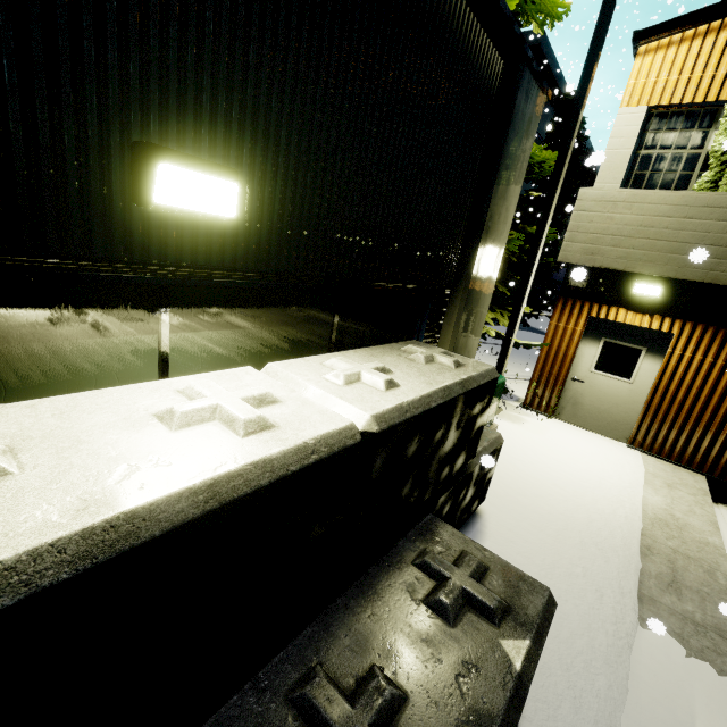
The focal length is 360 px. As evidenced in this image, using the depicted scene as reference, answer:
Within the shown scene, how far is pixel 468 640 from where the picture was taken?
187cm

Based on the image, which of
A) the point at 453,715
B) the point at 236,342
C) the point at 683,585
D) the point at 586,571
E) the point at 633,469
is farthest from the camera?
the point at 633,469

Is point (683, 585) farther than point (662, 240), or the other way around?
point (662, 240)

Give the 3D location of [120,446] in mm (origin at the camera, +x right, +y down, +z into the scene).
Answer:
(-857, 295, 1284)

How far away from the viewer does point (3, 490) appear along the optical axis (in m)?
1.01

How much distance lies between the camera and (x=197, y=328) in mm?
2352

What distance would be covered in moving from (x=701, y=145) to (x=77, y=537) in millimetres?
9979

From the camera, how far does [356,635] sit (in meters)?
1.80

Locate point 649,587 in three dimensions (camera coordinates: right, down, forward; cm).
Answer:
(320, 251, 407)

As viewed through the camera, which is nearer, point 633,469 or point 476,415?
point 476,415

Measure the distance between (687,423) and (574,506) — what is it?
4.10 meters

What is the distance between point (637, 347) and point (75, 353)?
9174mm

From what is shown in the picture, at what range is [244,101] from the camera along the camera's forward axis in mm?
2014

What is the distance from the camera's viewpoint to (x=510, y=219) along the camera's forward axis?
496cm

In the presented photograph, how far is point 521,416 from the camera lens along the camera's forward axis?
8141 mm

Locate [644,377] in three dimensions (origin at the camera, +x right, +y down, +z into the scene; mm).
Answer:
(5858, 296, 7574)

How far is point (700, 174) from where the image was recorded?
669 cm

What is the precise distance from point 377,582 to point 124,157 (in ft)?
8.39

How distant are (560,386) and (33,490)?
9.28m

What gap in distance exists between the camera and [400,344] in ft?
11.5

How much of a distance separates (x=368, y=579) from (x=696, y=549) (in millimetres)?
5363

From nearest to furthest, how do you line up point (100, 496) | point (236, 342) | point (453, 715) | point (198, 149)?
point (100, 496) → point (453, 715) → point (198, 149) → point (236, 342)

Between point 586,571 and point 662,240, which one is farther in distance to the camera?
point 662,240
